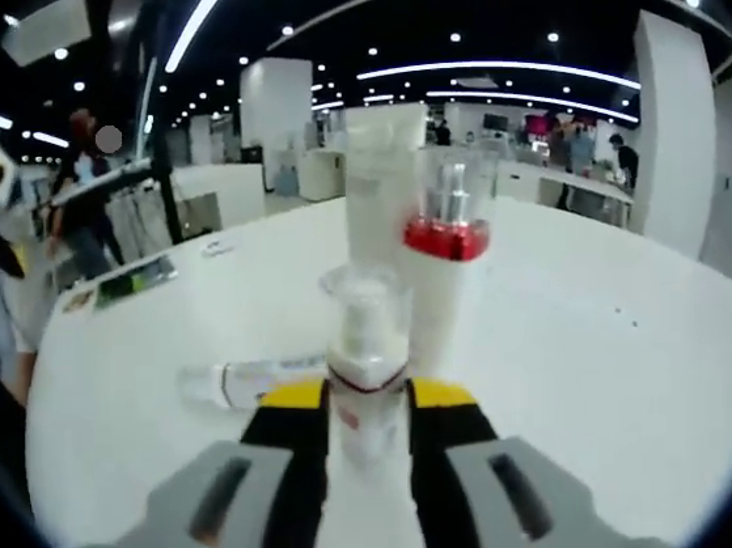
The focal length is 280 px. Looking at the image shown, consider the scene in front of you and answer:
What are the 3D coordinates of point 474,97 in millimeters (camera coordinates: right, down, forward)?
(2213, -3558, 4393)

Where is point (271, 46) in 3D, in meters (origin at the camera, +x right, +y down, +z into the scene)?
(-1.504, -3.537, 2.987)

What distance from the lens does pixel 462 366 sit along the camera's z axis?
20.6 cm

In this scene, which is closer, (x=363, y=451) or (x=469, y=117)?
(x=363, y=451)

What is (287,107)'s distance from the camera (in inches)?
149.08

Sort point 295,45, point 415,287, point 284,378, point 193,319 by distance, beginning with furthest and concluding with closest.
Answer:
1. point 295,45
2. point 193,319
3. point 284,378
4. point 415,287

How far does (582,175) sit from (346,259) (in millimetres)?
3058

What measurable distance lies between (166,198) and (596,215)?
3.427 meters

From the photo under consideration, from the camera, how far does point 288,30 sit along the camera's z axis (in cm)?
250.5

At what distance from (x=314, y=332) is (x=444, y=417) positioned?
0.188m

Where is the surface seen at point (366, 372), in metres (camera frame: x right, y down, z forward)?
(0.000, 0.034, 0.091)

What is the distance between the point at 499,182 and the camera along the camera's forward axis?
186.8 centimetres

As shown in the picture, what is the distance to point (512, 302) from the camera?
281 mm

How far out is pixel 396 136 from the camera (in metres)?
0.126

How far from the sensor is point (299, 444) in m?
0.066

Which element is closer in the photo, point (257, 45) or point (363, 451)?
point (363, 451)

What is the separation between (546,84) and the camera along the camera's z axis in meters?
3.590

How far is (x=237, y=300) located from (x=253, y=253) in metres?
0.140

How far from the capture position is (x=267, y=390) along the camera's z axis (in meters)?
0.163

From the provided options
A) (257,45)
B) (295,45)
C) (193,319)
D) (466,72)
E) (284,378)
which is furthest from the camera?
(466,72)

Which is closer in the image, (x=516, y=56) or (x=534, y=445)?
(x=534, y=445)

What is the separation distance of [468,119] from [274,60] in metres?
3.859

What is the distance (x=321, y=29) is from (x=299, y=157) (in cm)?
207.7
